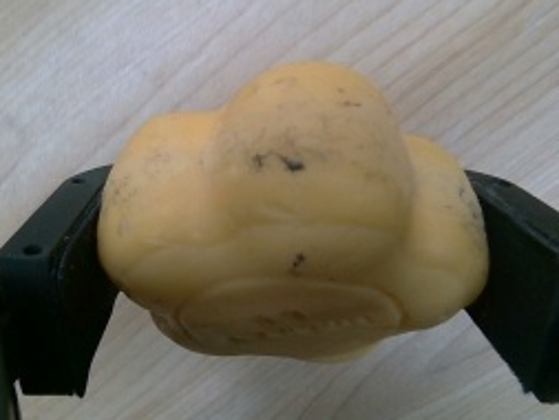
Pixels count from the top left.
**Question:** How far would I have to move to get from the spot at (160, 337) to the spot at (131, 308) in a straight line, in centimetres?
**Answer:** 1.3 centimetres

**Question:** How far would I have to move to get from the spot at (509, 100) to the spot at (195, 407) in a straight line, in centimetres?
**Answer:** 13.7 centimetres

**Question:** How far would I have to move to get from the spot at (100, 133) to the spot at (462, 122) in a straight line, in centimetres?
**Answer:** 10.8 centimetres

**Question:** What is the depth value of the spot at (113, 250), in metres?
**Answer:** 0.072 metres

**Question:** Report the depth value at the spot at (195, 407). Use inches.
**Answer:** 6.3 inches

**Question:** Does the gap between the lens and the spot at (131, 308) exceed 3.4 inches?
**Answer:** yes

